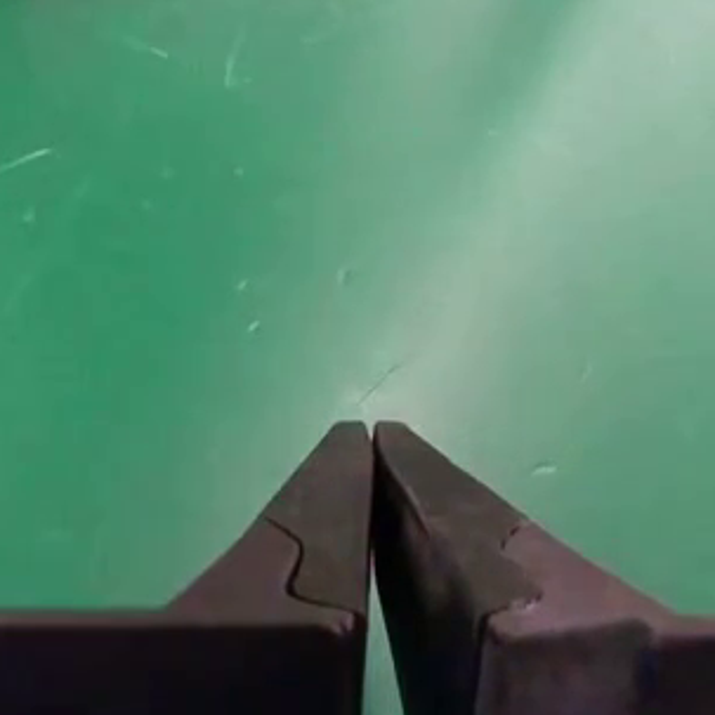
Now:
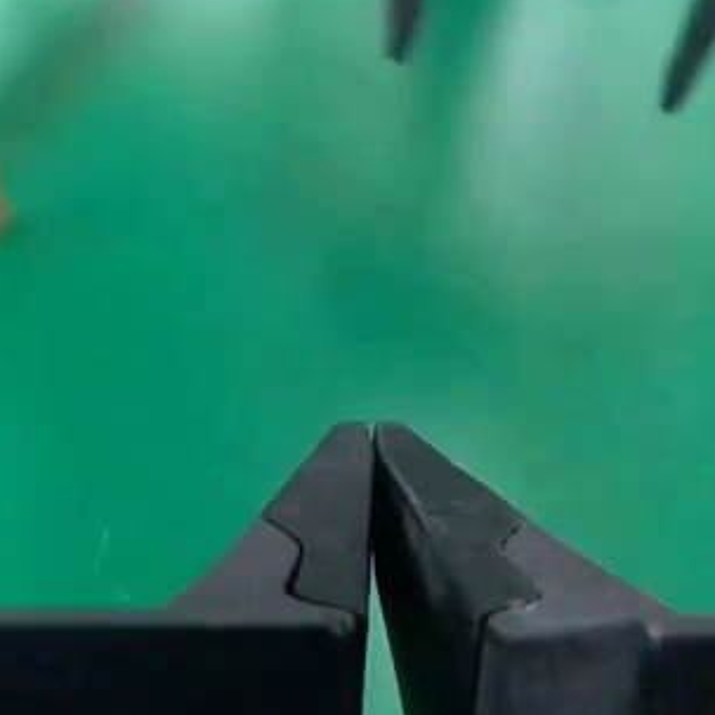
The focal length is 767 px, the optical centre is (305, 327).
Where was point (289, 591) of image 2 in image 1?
on the gripper
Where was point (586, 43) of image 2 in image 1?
out of view
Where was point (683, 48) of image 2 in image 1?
moved
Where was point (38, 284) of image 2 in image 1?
[51, 83]
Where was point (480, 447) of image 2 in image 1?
out of view
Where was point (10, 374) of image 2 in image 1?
out of view
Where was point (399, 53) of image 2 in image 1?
moved
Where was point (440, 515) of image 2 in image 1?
on the gripper
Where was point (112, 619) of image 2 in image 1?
on the gripper
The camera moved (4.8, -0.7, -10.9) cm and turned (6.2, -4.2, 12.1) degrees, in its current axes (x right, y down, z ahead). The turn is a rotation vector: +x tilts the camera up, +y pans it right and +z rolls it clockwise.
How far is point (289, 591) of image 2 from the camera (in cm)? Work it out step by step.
Same point in image 1: it moves with the camera, so can't triangulate
Estimated depth: about 6.0 cm
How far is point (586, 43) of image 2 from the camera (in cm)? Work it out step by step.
Same point in image 1: out of view, so can't triangulate
Estimated depth: about 36.8 cm
